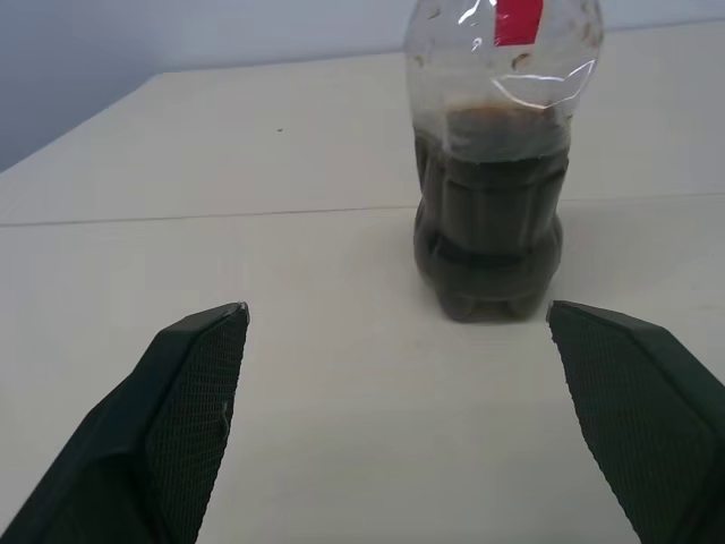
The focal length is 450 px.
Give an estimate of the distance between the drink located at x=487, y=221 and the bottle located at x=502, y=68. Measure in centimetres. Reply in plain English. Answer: As the crow flies, the drink located at x=487, y=221 to the bottle located at x=502, y=68 is 5.4 cm.
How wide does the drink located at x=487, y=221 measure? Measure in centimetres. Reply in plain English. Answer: Measured across, the drink located at x=487, y=221 comes to 5.6 cm.
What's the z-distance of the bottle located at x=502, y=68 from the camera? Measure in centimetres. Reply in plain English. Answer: The camera is separated from the bottle located at x=502, y=68 by 14.6 cm.
